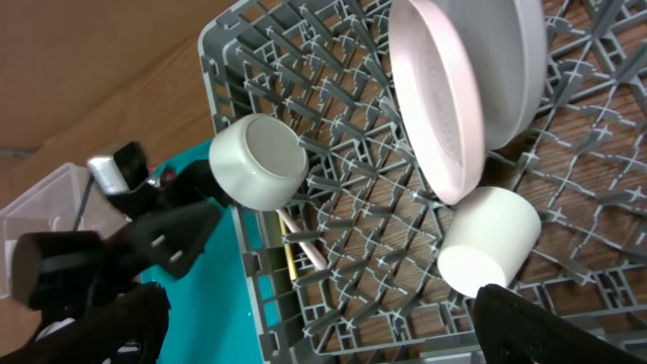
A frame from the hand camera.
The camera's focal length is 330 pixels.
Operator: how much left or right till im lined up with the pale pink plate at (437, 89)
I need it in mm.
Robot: right by 119 mm
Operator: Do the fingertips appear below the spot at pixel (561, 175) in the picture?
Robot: yes
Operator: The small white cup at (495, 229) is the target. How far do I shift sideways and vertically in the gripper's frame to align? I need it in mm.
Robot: right by 147 mm; down by 81 mm
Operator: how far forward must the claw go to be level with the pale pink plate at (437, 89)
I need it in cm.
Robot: roughly 27.8 cm
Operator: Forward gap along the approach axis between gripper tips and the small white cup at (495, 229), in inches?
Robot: roughly 6.4 in
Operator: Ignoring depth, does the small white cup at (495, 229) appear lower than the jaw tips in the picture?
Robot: no
